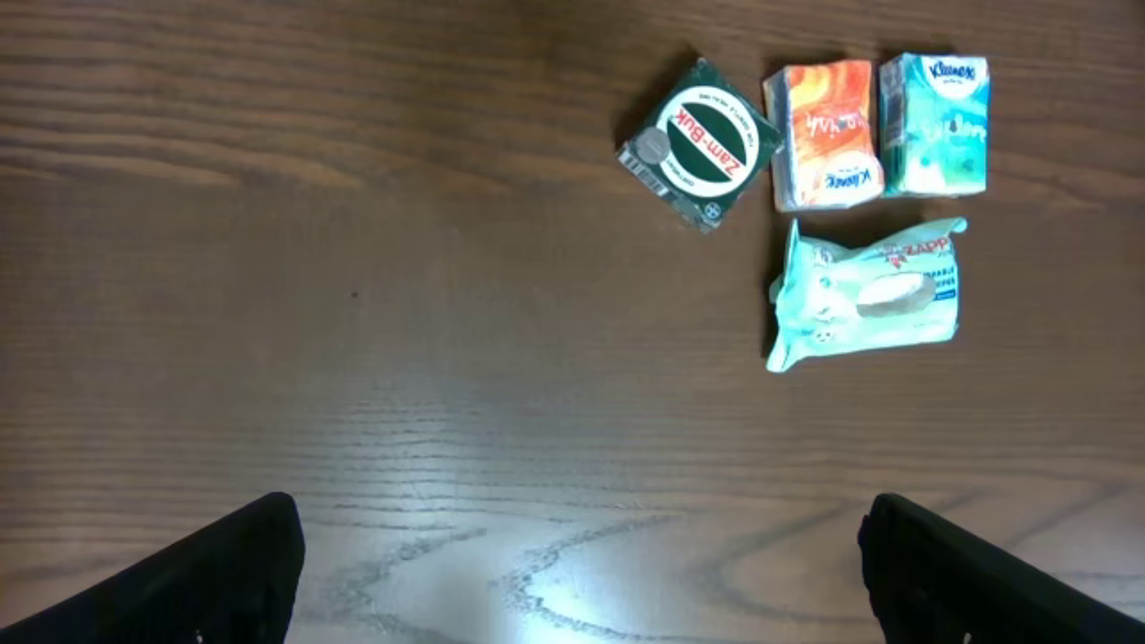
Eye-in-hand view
**Question:** How wide is the orange pack located at x=829, y=170, for grasping purposes (centimetres)?
**Answer:** 4.6 centimeters

**Question:** gripper aperture needed for the dark green Zam-Buk packet located at x=705, y=144 (centimetres)?
**Answer:** 6.1 centimeters

**Question:** Roughly how far is the orange pack located at x=829, y=170 from the dark green Zam-Buk packet located at x=705, y=144 in the actual scene (centimetres)?
**Answer:** 6.6 centimeters

**Question:** What would the orange pack located at x=829, y=170 measure tip to tip (centimetres)?
**Answer:** 7.3 centimeters

